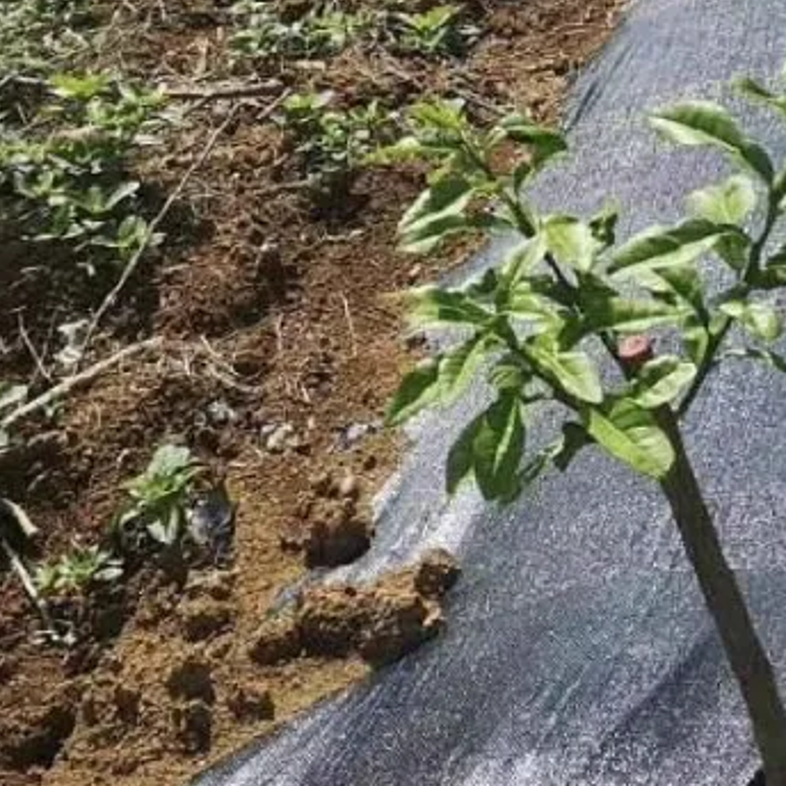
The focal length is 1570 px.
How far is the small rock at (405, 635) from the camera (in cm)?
254.5
